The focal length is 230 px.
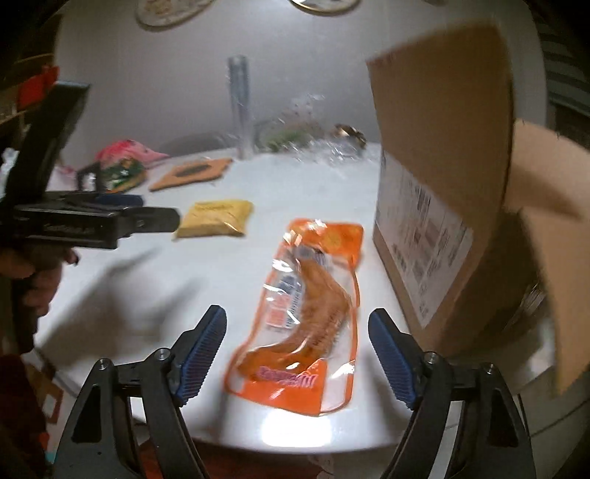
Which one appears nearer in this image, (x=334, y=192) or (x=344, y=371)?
(x=344, y=371)

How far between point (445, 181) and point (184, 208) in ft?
1.16

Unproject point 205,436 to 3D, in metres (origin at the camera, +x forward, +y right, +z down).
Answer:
(0.090, -0.051, 0.106)

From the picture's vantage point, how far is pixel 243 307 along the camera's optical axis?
172mm

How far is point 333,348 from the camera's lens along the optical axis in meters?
0.13

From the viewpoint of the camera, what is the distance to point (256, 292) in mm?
184

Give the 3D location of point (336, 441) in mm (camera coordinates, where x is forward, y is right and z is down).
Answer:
(88, 22, 102)

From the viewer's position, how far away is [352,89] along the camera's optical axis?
3.093 feet

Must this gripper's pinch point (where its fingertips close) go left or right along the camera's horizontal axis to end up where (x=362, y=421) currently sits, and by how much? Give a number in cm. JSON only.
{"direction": "right", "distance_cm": 3.7}

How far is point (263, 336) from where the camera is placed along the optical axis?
0.14m

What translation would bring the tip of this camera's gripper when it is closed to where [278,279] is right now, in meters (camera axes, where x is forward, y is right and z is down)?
(0.054, -0.014, -0.014)

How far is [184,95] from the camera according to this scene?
92.1 centimetres

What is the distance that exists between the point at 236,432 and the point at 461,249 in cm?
14.7

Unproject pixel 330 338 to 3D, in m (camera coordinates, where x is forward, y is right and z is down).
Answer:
(0.134, 0.022, 0.054)

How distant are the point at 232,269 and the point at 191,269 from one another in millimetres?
45

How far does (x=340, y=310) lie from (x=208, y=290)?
0.11 metres

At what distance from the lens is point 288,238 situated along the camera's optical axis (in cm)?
22.1

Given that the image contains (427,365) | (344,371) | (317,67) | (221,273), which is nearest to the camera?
(427,365)

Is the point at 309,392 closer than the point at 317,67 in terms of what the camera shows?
Yes

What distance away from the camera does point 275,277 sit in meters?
0.19

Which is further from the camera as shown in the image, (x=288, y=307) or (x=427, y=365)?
(x=288, y=307)

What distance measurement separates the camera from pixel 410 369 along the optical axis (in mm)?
66

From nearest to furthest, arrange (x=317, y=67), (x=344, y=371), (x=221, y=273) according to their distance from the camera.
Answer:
(x=344, y=371) → (x=221, y=273) → (x=317, y=67)

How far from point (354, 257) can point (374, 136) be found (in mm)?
1172

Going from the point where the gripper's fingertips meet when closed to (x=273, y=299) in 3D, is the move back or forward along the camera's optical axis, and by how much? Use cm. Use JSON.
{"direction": "forward", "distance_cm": 3.7}

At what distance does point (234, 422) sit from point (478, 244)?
0.15 m

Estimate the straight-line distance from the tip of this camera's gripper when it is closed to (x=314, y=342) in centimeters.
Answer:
2.2
